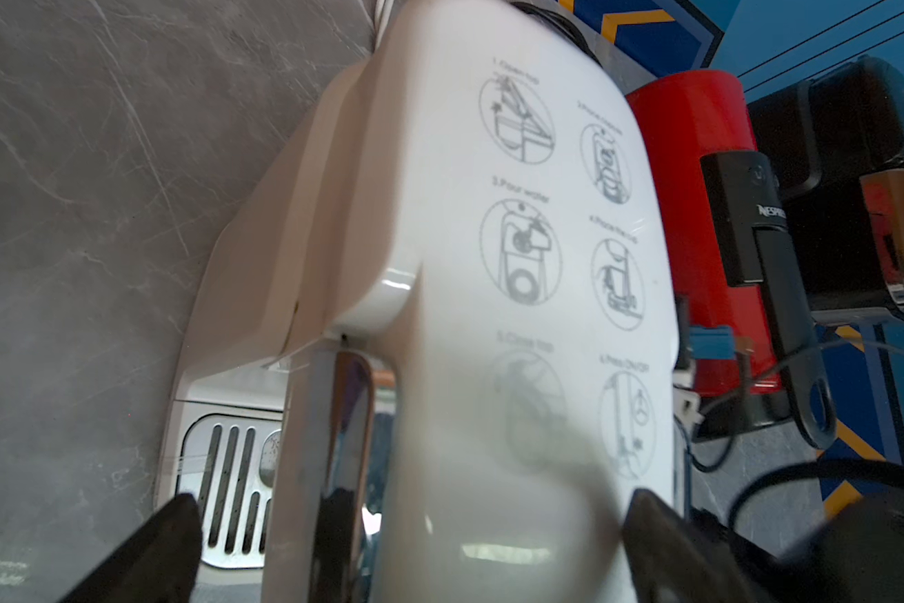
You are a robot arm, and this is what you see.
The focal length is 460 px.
> does moving the red coffee machine seen at (722,213) to the white coffee machine seen at (418,435) mean bringing it closer to the camera or farther from the camera?
Closer.
> Would a person carrying the white coffee machine seen at (418,435) over to the red coffee machine seen at (722,213) have to move it toward the right or the left side of the photo?
Right.
> up or down in the image to move the gripper away from the white coffee machine seen at (418,435)?
Down.
> To get the red coffee machine seen at (722,213) onto the white coffee machine seen at (418,435), is the required image direction down or up?
Down.
